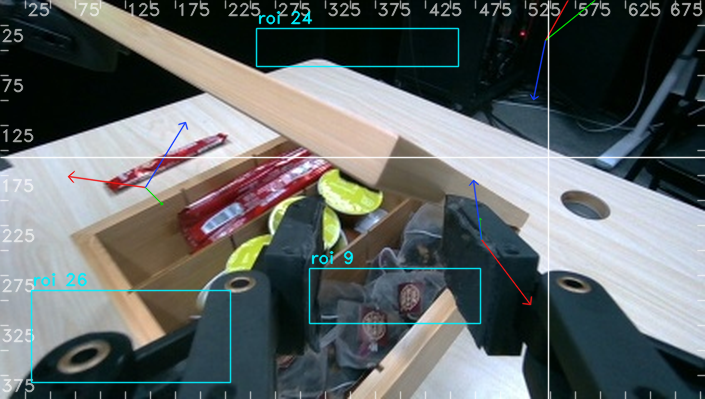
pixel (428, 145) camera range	49.0 cm.
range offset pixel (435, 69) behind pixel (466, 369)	147.6 cm.
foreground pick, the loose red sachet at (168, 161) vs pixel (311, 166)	Pixel (311, 166).
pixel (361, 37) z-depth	169.2 cm.
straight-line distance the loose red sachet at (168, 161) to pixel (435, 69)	155.3 cm.
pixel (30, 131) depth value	99.4 cm.
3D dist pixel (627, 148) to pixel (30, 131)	225.3 cm.
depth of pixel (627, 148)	164.6 cm.
